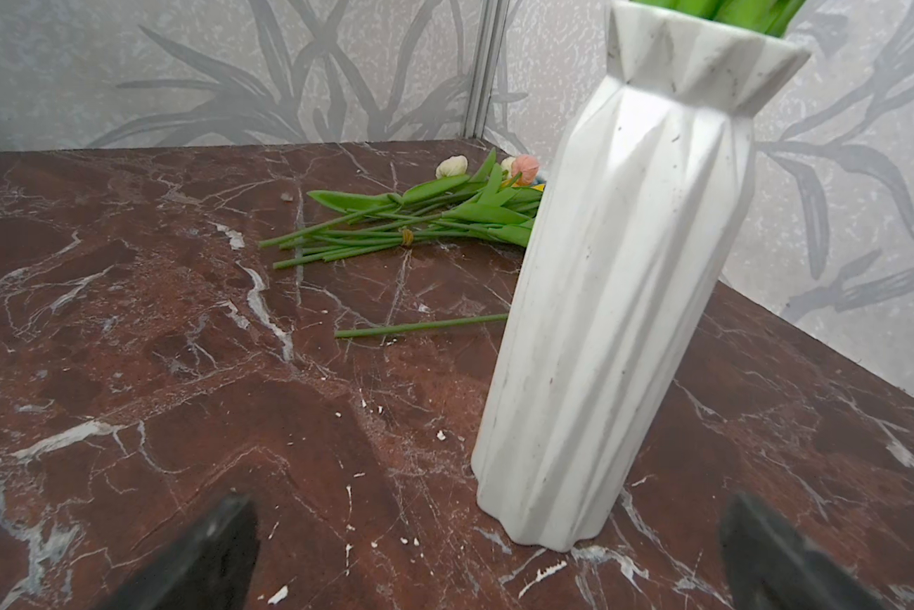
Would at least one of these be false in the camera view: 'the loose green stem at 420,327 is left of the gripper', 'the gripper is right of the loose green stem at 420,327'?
no

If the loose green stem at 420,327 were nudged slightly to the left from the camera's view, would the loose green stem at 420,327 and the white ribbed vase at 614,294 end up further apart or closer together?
further apart

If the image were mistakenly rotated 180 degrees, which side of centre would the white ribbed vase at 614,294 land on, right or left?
left

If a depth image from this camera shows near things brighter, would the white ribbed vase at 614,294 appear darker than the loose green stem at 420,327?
no

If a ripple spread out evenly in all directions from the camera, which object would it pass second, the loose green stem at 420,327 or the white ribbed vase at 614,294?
the loose green stem

